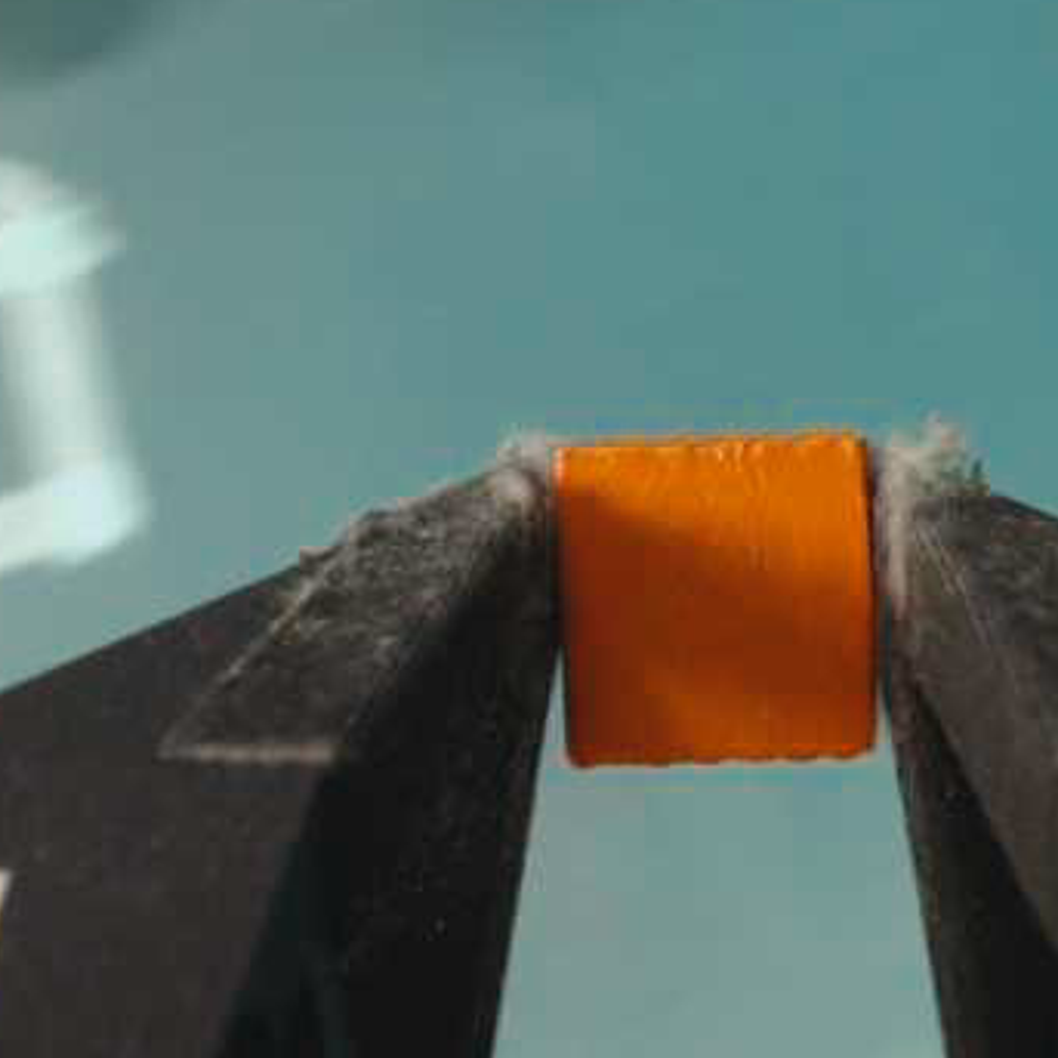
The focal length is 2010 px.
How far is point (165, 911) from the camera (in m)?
0.078
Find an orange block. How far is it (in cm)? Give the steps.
Location: (717, 599)
Edge pixels: (711, 439), (721, 763)
Size in the image = √((721 − 711)² + (763 − 439)²) = 324 px
Real size ≈ 2.2 cm
Depth = focal length × real size ÷ size in the image = 2010 × 2.2 ÷ 324 = 13.6 cm
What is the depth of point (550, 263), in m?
0.360
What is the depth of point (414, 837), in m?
0.113
